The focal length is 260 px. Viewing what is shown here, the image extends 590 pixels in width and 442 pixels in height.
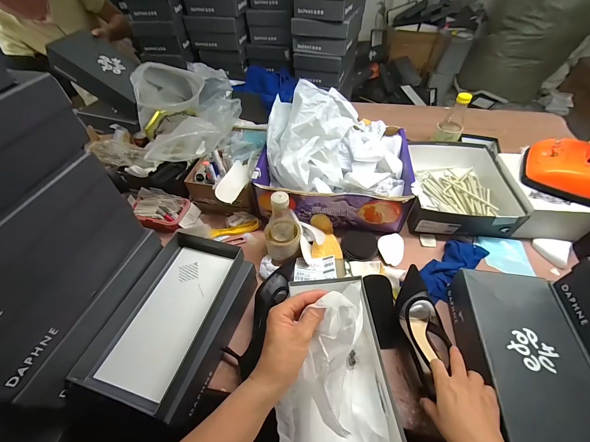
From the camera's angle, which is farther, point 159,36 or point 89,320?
point 159,36

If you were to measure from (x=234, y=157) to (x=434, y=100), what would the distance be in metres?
2.080

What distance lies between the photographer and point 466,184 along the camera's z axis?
81.0 centimetres

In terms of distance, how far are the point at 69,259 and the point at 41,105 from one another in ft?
0.652

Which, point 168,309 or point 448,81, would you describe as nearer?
point 168,309

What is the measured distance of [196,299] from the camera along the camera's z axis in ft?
1.707

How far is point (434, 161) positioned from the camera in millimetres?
952

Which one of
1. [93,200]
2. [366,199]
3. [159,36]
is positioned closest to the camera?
[93,200]

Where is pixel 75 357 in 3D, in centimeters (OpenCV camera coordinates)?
(-34.5, 21.5, 41.5)

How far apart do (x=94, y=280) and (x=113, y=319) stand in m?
0.088

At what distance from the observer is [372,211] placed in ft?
2.217

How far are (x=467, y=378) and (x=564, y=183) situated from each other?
1.793 ft

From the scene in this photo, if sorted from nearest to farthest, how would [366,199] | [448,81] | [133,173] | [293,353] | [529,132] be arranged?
1. [293,353]
2. [366,199]
3. [133,173]
4. [529,132]
5. [448,81]

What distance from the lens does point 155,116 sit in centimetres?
82.2

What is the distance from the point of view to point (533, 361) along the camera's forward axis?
433mm

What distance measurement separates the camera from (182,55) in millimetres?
911

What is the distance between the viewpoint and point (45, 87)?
32.6 cm

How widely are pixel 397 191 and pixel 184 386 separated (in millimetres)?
623

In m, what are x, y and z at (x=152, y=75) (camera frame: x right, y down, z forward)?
(-0.401, -0.410, 0.742)

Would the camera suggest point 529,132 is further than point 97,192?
Yes

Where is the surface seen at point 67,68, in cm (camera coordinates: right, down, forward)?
(-82.5, -55.3, 95.9)

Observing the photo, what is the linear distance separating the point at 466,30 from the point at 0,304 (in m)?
3.002

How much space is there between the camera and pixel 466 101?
2.721 ft
